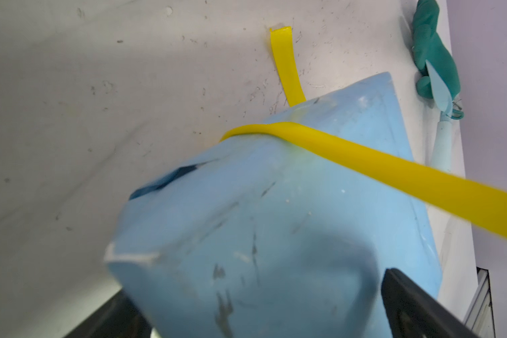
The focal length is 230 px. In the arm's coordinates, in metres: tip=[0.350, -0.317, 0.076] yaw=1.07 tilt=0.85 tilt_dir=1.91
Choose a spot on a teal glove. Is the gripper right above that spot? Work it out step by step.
Teal glove: at (427, 39)
Where the gripper would land: (220, 251)
Error right in the picture ≈ 0.276 m
Error up in the picture ≈ 0.219 m
Picture right, in the arm's axes = (cos(yaw), sin(yaw)) = (cos(1.07), sin(1.07)) = (0.480, 0.877)
Picture up, in the arm's axes = (-sin(yaw), cos(yaw)) = (-0.877, 0.480)
Move = error right × picture right + error up × picture up = 0.276 × (0.480, 0.877) + 0.219 × (-0.877, 0.480) = (-0.060, 0.347) m
Goal = tip + move = (0.350, -0.317) + (-0.060, 0.347) = (0.290, 0.030) m
Distance to move = √((-0.060)² + 0.347²) = 0.352 m
Lined up (within 0.02 m)? 0.352 ≥ 0.02, so no
